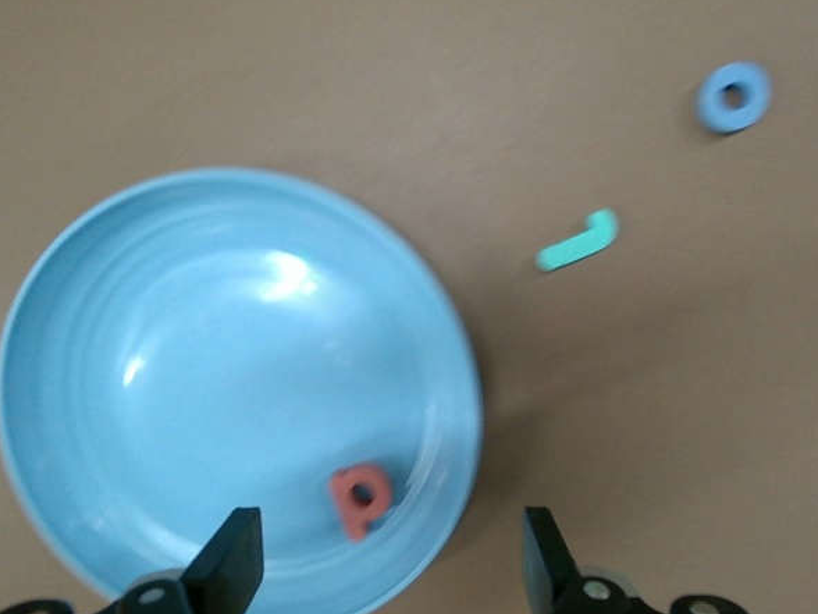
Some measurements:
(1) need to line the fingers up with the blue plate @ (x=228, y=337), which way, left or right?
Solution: Relative to the end effector, the blue plate falls on the left.
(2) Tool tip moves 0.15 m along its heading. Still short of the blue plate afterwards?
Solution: no
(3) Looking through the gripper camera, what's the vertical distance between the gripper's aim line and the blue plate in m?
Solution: Relative to where the jaws point in the wrist view, the blue plate is 0.049 m up.
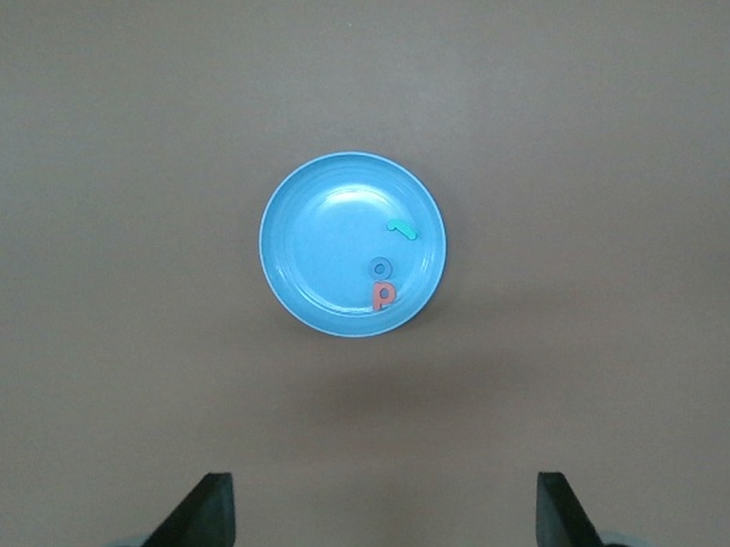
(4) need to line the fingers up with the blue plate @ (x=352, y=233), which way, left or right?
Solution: Relative to the end effector, the blue plate falls on the left.
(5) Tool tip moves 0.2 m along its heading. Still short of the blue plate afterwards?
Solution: yes
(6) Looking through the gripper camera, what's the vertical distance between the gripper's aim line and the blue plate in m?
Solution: Relative to where the jaws point in the wrist view, the blue plate is 0.088 m up.
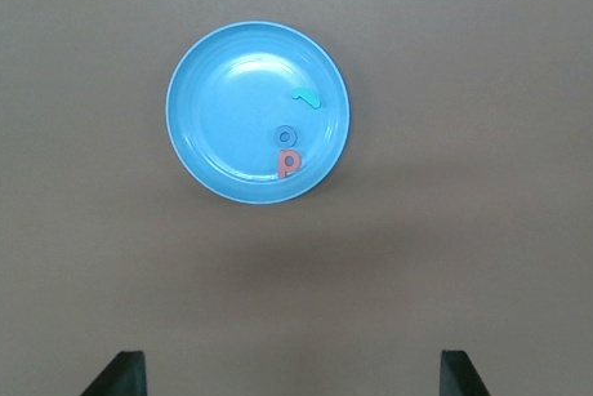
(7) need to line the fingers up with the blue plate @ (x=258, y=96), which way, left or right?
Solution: Relative to the end effector, the blue plate falls on the left.
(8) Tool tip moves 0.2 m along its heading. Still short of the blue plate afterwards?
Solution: yes
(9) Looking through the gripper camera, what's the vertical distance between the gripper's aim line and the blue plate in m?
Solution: Relative to where the jaws point in the wrist view, the blue plate is 0.112 m up.
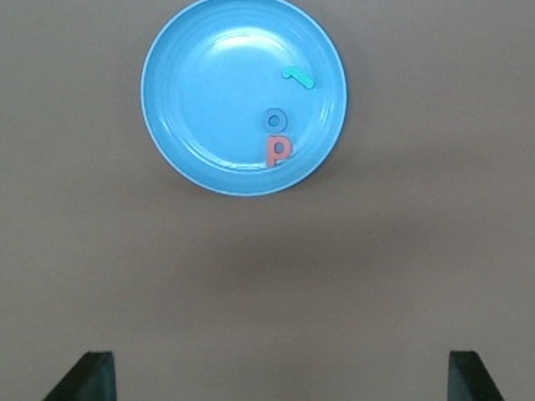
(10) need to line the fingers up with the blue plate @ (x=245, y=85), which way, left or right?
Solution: Relative to the end effector, the blue plate falls on the left.
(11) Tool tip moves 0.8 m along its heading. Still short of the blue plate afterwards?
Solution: no
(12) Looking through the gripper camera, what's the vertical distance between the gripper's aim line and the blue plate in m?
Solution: Relative to where the jaws point in the wrist view, the blue plate is 0.090 m up.
